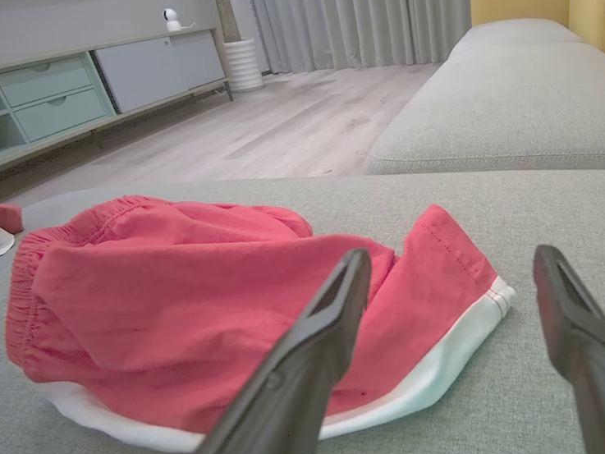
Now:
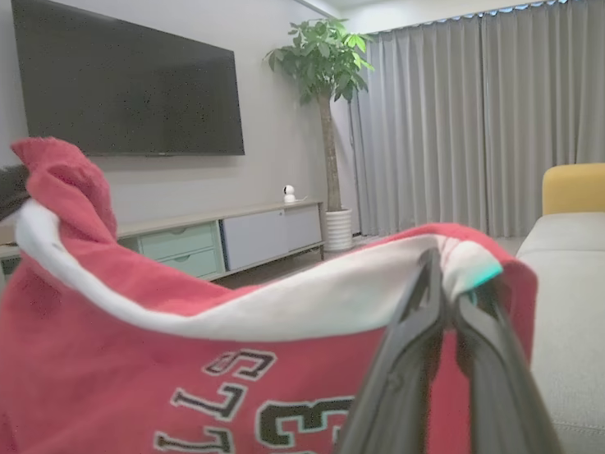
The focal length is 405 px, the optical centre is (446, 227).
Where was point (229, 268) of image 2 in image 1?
[120, 111]
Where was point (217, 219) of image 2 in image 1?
[88, 51]
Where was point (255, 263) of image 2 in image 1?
[151, 105]
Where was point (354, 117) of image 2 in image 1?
out of view
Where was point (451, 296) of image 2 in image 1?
moved
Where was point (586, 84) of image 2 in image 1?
out of view
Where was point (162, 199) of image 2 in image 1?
[8, 33]
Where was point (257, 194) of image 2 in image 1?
[130, 20]
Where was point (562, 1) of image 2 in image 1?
out of view
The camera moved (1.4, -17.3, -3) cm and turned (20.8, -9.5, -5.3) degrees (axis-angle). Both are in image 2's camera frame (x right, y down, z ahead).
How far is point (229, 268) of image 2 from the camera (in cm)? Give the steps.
Same point in image 1: (120, 111)
Lens distortion: too large to triangulate
Depth by eye ~ 241.7 cm
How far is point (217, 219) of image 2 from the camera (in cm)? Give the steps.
Same point in image 1: (88, 51)
Lens distortion: too large to triangulate
Depth by eye ~ 233.8 cm
